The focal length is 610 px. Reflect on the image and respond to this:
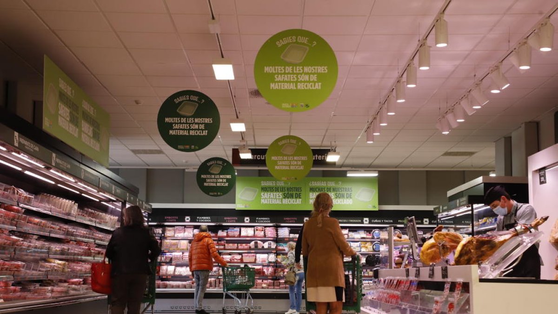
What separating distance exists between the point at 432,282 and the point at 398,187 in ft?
42.0

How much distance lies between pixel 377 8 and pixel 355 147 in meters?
7.51

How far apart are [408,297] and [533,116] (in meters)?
7.76

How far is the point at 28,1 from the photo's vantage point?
21.5 feet

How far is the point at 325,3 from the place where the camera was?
6500 mm

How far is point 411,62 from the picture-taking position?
26.1ft

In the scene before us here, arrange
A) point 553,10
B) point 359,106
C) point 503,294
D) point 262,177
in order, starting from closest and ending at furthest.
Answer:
point 503,294
point 553,10
point 359,106
point 262,177

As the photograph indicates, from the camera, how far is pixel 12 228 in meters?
7.04

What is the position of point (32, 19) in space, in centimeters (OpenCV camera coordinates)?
(-282, -157, 702)

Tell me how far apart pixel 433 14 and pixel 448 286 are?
4169 mm

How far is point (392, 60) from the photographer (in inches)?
324

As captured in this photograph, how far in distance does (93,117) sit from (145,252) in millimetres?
3010

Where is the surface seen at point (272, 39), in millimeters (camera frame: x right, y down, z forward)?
(-60, -1115, 5828)

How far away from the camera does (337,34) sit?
7.37 m

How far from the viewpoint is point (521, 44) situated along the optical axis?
7.22 meters

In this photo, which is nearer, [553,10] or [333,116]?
[553,10]

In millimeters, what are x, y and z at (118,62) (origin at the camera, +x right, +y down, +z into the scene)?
(-2207, -1303, 8414)

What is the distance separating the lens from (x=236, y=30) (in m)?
7.30

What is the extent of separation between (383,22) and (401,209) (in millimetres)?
9509

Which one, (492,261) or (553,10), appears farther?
(553,10)

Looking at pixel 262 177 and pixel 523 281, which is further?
pixel 262 177

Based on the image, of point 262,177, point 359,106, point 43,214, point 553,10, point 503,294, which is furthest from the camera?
point 262,177

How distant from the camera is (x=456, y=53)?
791 centimetres
